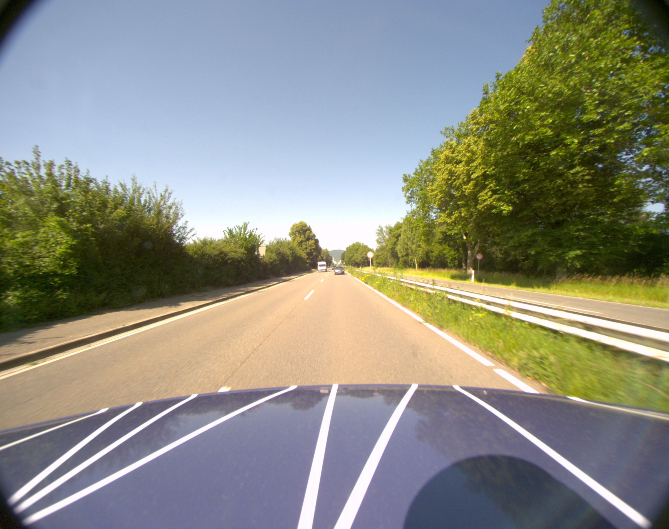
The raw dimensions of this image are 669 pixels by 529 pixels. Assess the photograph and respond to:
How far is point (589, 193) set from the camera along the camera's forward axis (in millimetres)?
13368

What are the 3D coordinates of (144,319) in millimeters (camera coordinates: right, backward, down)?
(-6097, -7507, 1683)

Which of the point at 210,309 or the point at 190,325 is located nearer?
the point at 190,325

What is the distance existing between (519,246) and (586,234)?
3439mm

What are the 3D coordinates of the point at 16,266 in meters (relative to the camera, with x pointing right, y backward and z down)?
(-8.65, -6.36, -0.02)

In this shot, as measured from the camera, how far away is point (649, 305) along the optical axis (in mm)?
10653

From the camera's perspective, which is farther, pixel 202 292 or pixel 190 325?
pixel 202 292

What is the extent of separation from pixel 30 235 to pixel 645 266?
39.8 m

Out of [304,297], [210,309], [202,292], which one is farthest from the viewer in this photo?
[202,292]

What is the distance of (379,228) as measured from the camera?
240 ft

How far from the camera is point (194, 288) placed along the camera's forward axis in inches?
535

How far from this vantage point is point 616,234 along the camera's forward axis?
46.5 ft

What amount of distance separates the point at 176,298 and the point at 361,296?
9.45 metres

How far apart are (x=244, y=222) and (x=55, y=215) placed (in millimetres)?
14264

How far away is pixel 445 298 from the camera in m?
6.85

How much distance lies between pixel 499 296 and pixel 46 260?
1905 cm

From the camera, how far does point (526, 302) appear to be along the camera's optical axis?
36.3 ft

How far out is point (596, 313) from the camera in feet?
28.2

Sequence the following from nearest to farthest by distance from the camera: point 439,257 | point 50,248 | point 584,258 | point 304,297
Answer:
1. point 50,248
2. point 304,297
3. point 584,258
4. point 439,257

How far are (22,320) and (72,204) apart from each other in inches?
163

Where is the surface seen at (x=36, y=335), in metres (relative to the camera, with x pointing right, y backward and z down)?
(-7.37, -5.78, 1.67)

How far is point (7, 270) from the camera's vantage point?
6.14m

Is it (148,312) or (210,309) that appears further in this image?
(210,309)
